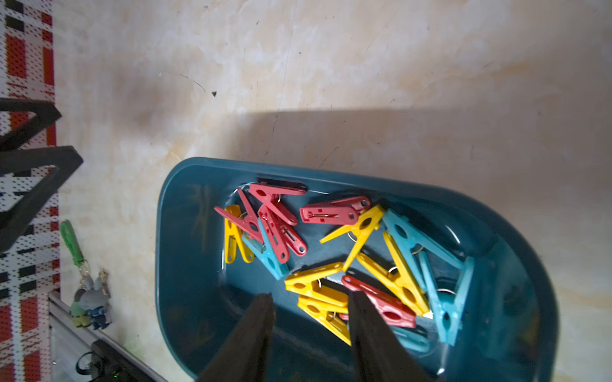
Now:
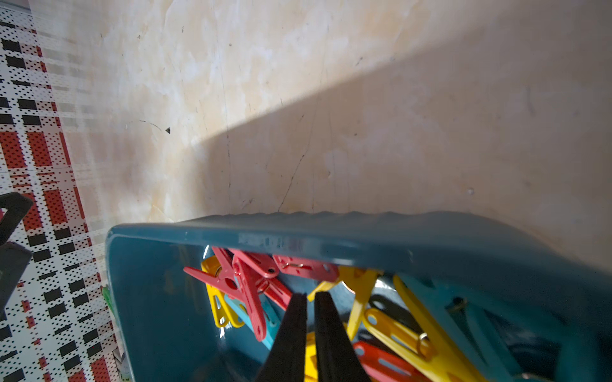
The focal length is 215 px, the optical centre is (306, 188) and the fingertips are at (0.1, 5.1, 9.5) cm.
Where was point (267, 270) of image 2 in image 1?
[287, 221]
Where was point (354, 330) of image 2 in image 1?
[347, 265]
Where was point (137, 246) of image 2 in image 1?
[201, 177]
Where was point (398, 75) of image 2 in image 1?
[412, 118]
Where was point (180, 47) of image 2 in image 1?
[250, 34]
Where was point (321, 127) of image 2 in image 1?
[356, 132]
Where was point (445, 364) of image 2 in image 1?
[402, 282]
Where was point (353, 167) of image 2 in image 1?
[371, 163]
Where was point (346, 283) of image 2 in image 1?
[351, 233]
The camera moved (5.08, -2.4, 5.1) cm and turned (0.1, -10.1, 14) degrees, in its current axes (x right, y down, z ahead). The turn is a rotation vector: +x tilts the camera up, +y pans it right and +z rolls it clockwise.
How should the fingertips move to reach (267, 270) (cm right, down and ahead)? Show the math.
In image 1: (287, 221)
Lens distortion: small
With the camera's turn undone = (287, 221) rotated by (-0.1, 10.1, -14) degrees = (333, 220)
Shift in x = 333 − 267 = 66 px
Pixels from centre = 333 − 306 = 27 px
Depth = (focal length × move right − pixels from centre × move ahead) ÷ shift = (215 × 5.08 − 27 × 5.1) ÷ 66 = (1092.2 − 137.7) ÷ 66 = 954.5 ÷ 66 = 14.5 cm
Right of the camera ≈ -2.6 cm
Down from the camera ≈ 5.2 cm
Offset = (right, down, depth) − fingertips = (-2.6, 5.2, 14.5) − (0.1, 5.1, 9.5) = (-2.7, 0.1, 5.0) cm
If I closed now, would that point be between the fingertips? no
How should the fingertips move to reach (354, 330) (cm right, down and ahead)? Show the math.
In image 1: (347, 265)
Lens distortion: small
With the camera's turn undone = (347, 265) rotated by (-0.1, 10.1, -14) degrees = (407, 252)
Shift in y = 252 − 330 = -78 px
Pixels from centre = 252 − 188 = 64 px
Depth = (focal length × move down − pixels from centre × move ahead) ÷ shift = (215 × (-2.4) − 64 × 5.1) ÷ (-78) = (-516 − 326.4) ÷ (-78) = -842.4 ÷ (-78) = 10.8 cm
Right of the camera ≈ 2.4 cm
Down from the camera ≈ 6.7 cm
Offset = (right, down, depth) − fingertips = (2.4, 6.7, 10.8) − (0.1, 5.1, 9.5) = (2.3, 1.6, 1.3) cm
If I closed now, would that point be between the fingertips? no
